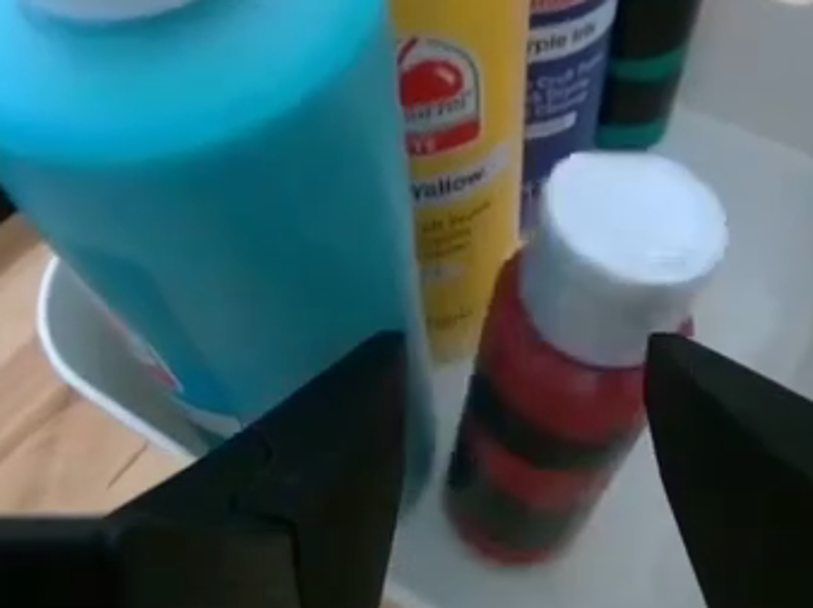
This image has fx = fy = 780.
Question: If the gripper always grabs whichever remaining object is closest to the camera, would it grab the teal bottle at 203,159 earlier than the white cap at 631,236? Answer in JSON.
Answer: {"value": "yes"}

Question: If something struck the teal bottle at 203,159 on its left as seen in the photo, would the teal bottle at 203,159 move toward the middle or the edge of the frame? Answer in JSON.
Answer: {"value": "the middle"}

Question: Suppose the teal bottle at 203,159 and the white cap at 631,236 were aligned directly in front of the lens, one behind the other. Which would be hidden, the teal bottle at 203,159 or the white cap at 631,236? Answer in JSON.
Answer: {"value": "the white cap"}

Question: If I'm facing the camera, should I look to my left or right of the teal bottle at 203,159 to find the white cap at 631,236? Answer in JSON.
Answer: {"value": "left"}

